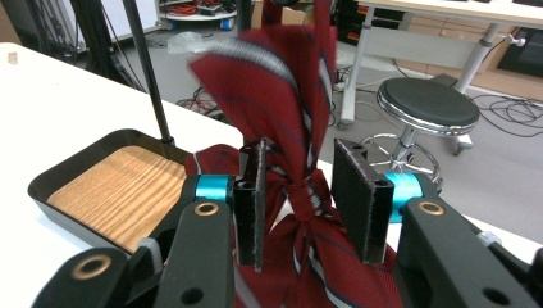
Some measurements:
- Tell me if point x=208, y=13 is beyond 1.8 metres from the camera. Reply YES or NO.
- YES.
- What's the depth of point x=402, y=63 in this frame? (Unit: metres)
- 2.15 metres.
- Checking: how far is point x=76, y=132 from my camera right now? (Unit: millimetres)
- 311 millimetres.
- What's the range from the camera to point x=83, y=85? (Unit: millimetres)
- 422 millimetres.
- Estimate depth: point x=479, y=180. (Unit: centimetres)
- 131 centimetres.
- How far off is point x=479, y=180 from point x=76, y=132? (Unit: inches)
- 62 inches.
